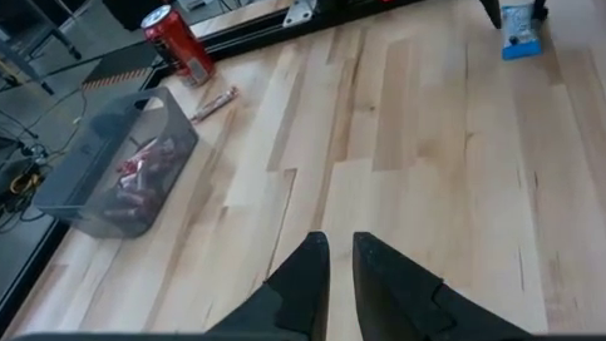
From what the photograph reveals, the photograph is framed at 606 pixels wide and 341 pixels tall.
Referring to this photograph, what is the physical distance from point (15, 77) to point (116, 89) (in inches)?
82.18

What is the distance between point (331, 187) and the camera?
16.31 inches

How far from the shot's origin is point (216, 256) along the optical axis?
42.2 centimetres

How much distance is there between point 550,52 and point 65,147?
3299mm

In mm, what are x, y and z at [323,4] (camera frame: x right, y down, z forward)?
(30, -249, 612)

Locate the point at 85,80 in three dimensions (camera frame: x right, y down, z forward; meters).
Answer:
(-2.017, -0.832, 3.769)

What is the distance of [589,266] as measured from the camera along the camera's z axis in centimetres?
26.8

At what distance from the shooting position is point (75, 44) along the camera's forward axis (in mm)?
4629

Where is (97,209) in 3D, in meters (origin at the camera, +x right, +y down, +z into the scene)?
(-0.234, 0.045, 0.459)

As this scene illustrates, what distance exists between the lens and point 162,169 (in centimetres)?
52.1

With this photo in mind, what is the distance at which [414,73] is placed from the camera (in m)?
0.473

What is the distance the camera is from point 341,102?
496mm

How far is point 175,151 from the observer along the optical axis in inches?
21.28

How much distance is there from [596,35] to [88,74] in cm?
422.0

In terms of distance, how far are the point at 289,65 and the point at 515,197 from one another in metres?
0.383

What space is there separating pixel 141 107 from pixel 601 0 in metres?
0.588

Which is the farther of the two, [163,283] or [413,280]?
[163,283]

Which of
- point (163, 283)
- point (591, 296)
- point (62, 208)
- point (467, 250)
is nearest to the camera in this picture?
point (591, 296)

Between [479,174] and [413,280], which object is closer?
[413,280]

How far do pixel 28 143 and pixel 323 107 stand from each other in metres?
3.541

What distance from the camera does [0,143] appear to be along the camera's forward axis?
3.342m

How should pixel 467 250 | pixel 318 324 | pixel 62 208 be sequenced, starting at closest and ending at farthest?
pixel 318 324 → pixel 467 250 → pixel 62 208

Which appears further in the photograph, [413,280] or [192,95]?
[192,95]
